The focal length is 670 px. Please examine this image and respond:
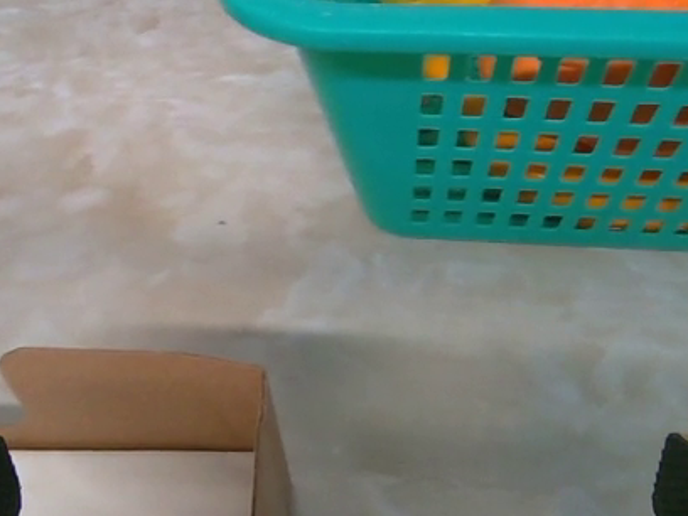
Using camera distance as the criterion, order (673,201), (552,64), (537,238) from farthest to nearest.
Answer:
(537,238) > (673,201) > (552,64)

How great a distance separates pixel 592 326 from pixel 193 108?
18.7 cm

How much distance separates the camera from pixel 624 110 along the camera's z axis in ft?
0.536

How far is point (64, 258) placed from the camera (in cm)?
23.5

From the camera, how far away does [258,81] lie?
30.2cm

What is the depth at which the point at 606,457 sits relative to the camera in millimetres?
183

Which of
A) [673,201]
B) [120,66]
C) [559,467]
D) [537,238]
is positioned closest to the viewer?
[559,467]

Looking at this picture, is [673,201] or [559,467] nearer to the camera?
[559,467]

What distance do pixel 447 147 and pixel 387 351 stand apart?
0.216ft

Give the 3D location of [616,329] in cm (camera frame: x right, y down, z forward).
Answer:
(8.5, 2.2, 21.0)

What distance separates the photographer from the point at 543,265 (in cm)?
22.8

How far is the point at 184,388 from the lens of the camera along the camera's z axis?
145 mm

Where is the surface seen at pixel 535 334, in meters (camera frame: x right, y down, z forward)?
(0.060, 0.024, 0.210)

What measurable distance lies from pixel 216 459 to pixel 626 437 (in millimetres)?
114

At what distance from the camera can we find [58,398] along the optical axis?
15.3cm

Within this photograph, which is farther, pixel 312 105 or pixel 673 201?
pixel 312 105

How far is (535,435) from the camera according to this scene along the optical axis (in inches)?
7.41

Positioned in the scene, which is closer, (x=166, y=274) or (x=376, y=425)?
(x=376, y=425)

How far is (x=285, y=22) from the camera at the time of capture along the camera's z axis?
0.455 ft

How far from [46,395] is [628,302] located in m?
0.174

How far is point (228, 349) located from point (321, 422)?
3.9 centimetres

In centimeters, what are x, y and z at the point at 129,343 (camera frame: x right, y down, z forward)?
(-6.8, 2.7, 21.1)

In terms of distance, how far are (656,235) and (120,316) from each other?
0.178 metres
